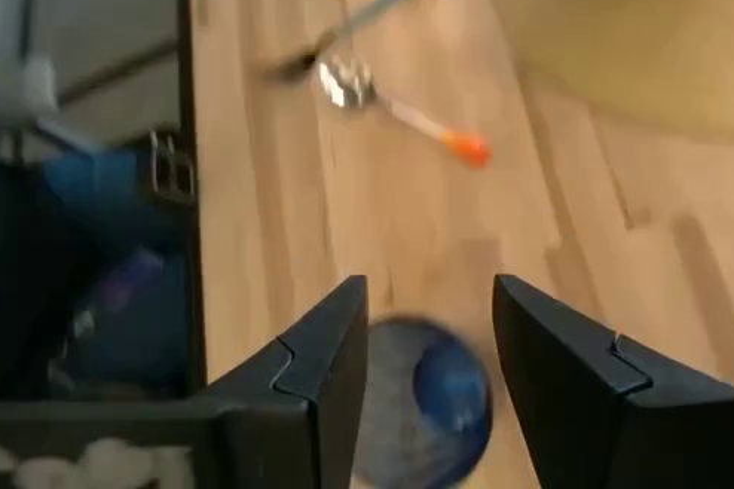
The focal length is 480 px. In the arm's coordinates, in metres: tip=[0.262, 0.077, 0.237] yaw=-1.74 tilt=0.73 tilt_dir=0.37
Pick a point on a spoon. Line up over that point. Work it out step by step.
Spoon: at (372, 95)
Spot straight below the gripper: (567, 328)
Error right in the image: about -0.147 m
Error up in the image: about 0.201 m
Image right, in the arm's axes = (cos(yaw), sin(yaw)) = (cos(-1.74), sin(-1.74)) = (-0.168, -0.986)
Image up, in the arm's axes = (-sin(yaw), cos(yaw)) = (0.986, -0.168)
Move = error right * image right + error up * image up = -0.147 * (-0.168, -0.986) + 0.201 * (0.986, -0.168) = (0.223, 0.111) m
Goal = tip + move = (0.262, 0.077) + (0.223, 0.111) = (0.485, 0.188) m
Distance to move = sqrt(0.223^2 + 0.111^2) = 0.249 m
Lined up before the move (within 0.02 m)? 0.249 >= 0.02, so no
